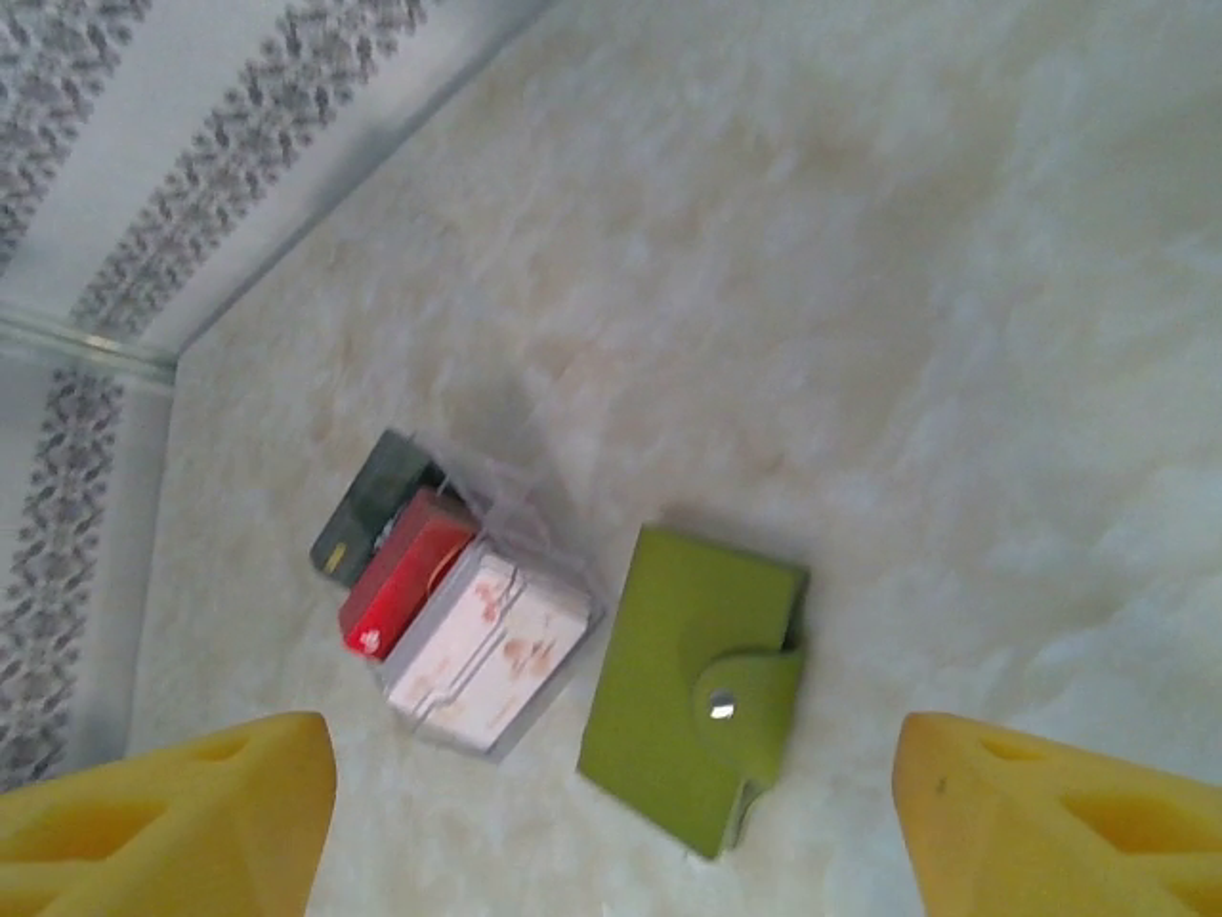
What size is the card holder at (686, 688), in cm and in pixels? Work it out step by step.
Actual span ≈ 10.5 cm
Opposite edges: (660, 827), (738, 549)
Span in pixels = √((738 − 660)² + (827 − 549)²) = 289 px
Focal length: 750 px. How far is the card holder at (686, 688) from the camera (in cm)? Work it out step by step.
Distance from the camera = focal length × actual span ÷ span in pixels = 750 × 10.5 ÷ 289 = 27.2 cm
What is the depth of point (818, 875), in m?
0.249
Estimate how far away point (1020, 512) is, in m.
0.231
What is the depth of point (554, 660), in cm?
33.6
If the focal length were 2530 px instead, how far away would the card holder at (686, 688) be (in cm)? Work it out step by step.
Distance from the camera = focal length × actual span ÷ span in pixels = 2530 × 10.5 ÷ 289 = 91.9 cm
